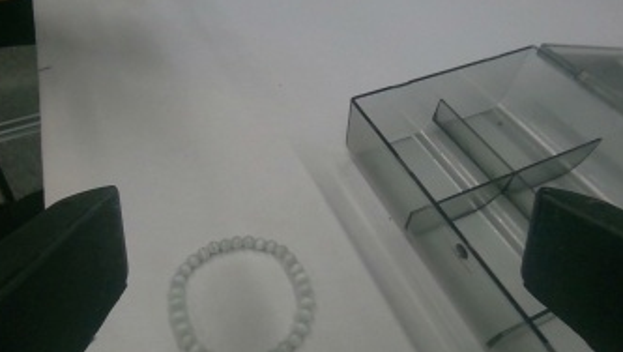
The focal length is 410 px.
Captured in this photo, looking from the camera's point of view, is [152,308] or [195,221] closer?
[152,308]

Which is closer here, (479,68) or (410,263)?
(410,263)

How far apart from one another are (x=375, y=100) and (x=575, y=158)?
0.374 ft

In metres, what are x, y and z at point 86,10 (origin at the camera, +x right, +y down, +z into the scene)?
(-0.193, -0.143, 0.332)

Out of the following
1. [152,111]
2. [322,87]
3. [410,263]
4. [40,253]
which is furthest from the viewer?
[322,87]

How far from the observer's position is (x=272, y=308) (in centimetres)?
18.3

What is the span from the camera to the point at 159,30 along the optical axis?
1.042ft

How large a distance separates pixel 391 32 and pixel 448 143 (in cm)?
12.6

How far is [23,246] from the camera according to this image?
0.197 feet

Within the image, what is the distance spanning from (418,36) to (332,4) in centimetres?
8.1

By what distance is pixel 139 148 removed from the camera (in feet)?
0.779

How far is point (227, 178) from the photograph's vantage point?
0.747ft

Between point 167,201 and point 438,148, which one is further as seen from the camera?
point 438,148

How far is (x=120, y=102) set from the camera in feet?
0.862

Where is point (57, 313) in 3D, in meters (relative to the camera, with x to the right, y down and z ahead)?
(-0.040, 0.022, 0.061)

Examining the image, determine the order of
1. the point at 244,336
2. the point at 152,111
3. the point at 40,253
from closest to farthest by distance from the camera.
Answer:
the point at 40,253
the point at 244,336
the point at 152,111

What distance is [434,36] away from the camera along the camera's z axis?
1.082 feet

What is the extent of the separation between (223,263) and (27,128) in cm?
127.6

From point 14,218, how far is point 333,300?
0.280m

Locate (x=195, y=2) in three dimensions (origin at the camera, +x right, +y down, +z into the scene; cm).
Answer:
(-10.2, -15.2, 34.7)

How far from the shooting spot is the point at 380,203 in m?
0.225

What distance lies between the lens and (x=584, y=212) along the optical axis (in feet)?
0.262

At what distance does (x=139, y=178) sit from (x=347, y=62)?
0.169 m
